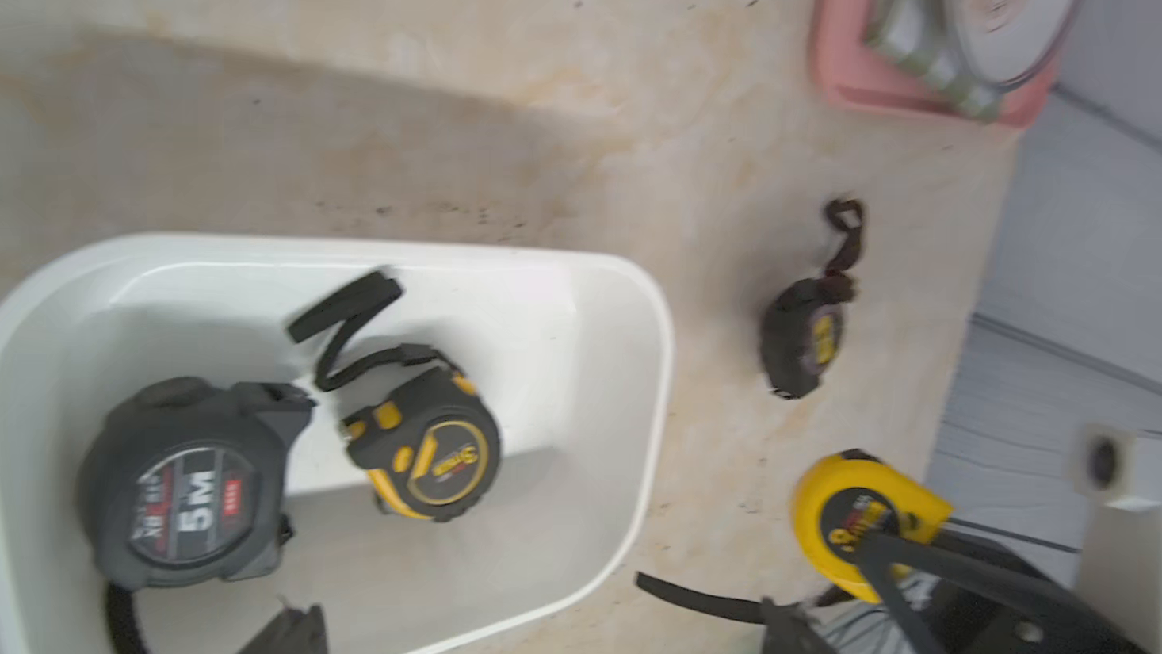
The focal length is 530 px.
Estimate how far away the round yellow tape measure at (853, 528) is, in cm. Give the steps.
Real size ≈ 5.5 cm
Edge pixels: (824, 575), (893, 468)
Size in pixels = √((893 − 824)² + (575 − 468)²) = 127 px
Distance from the camera = focal length × real size ÷ size in pixels = 530 × 5.5 ÷ 127 = 23.0 cm
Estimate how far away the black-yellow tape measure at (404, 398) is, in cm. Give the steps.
Real size ≈ 5.6 cm
Edge pixels: (345, 436), (457, 366)
Size in pixels = √((457 − 345)² + (436 − 366)²) = 132 px
Distance from the camera = focal length × real size ÷ size in pixels = 530 × 5.6 ÷ 132 = 22.5 cm
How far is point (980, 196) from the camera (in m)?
0.468
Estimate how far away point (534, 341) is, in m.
0.291
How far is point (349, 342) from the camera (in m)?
0.242
